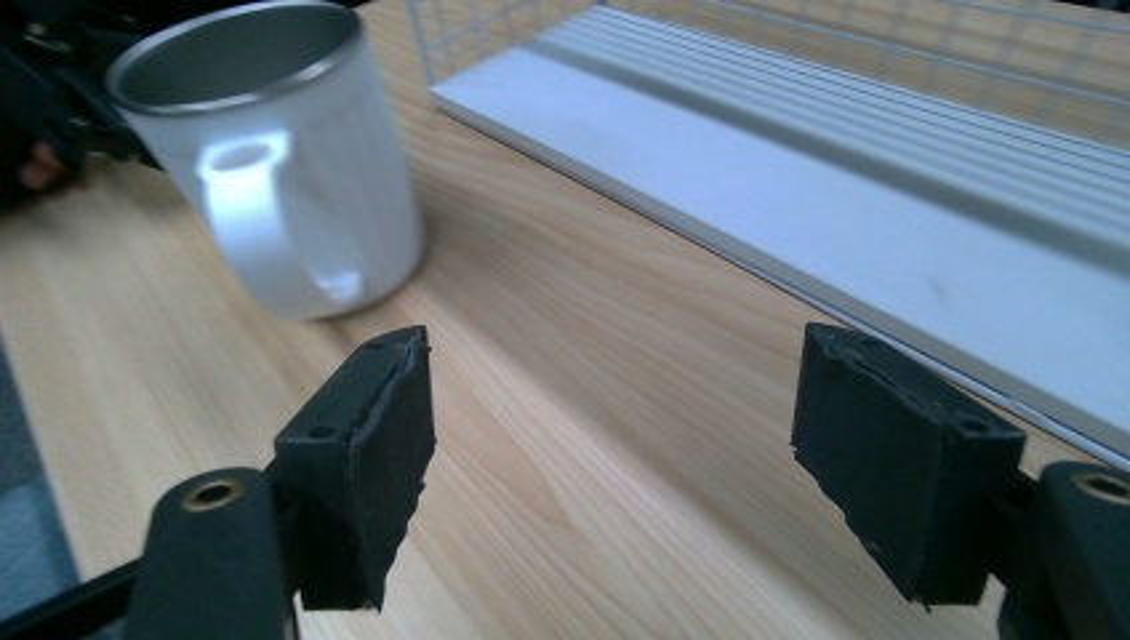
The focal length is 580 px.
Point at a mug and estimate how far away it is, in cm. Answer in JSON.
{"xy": [206, 78], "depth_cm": 22.7}
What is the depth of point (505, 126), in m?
0.315
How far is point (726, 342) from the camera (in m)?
0.223
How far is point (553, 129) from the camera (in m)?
0.306
